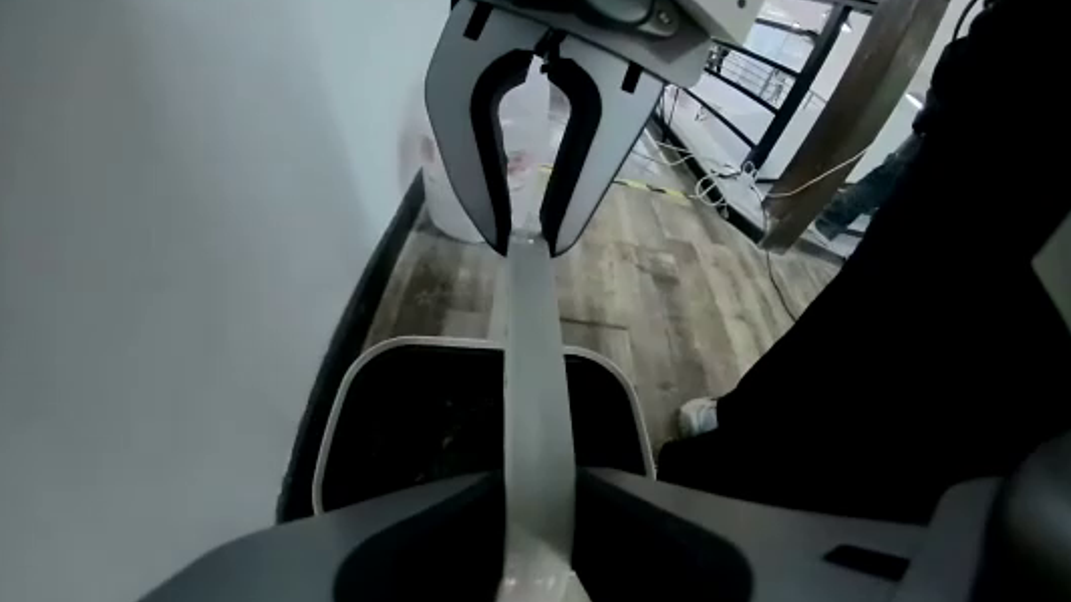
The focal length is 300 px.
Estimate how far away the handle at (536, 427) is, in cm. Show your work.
True size ~ 2.2 cm
Edges: (504, 427), (571, 427)
Apparent size = 571 - 504 = 67 px
Depth = focal length * true size / apparent size = 300 * 2.2 / 67 = 9.9 cm
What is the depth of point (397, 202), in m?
0.637
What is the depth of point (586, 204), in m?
0.138
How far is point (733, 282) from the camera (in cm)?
87.9
